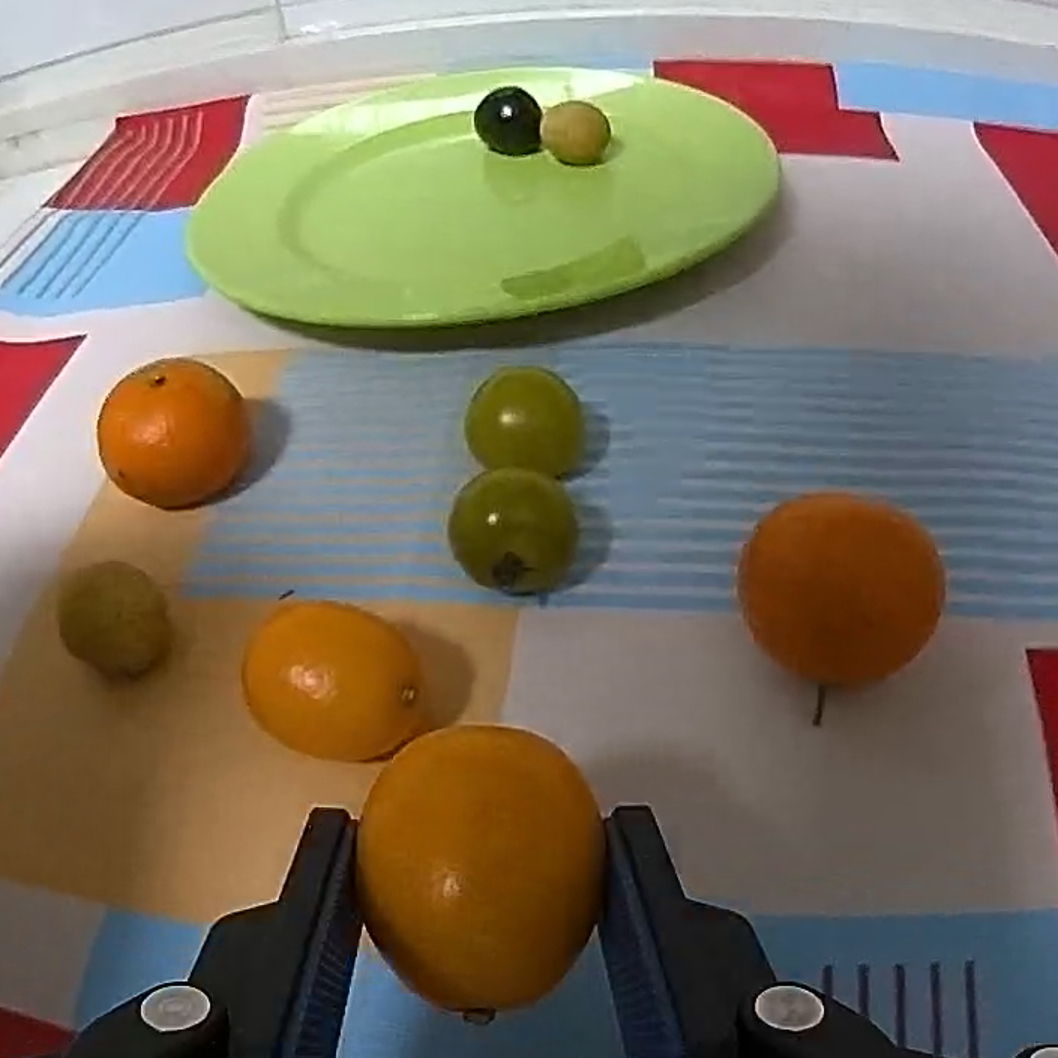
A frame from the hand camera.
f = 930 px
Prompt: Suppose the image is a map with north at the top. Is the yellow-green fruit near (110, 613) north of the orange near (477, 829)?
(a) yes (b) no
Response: a

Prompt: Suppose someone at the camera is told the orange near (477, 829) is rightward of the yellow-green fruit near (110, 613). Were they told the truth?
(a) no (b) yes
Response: b

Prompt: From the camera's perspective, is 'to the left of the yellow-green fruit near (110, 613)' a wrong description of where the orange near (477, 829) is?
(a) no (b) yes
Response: b

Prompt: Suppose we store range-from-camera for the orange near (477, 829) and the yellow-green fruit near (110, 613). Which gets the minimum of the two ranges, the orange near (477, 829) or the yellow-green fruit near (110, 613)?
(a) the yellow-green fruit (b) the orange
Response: b

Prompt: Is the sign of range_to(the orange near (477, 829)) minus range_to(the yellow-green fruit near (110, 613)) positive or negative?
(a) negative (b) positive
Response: a

